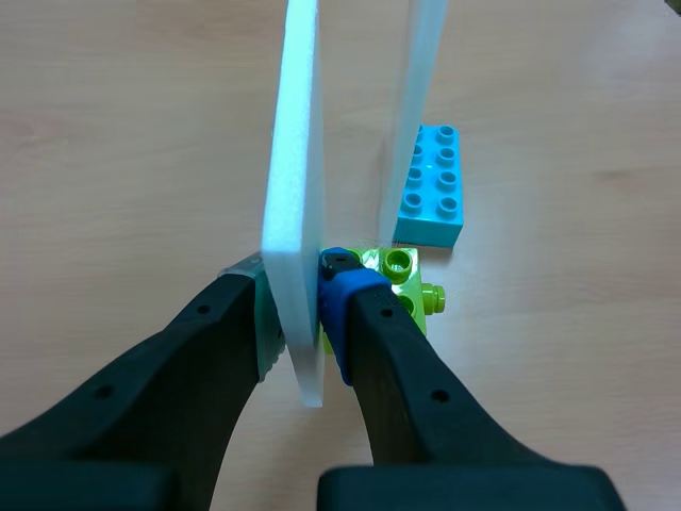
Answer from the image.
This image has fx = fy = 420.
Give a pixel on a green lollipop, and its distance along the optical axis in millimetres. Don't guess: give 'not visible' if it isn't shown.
not visible
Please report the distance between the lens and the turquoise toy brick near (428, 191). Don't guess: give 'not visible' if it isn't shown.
202mm.
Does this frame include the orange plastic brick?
No.
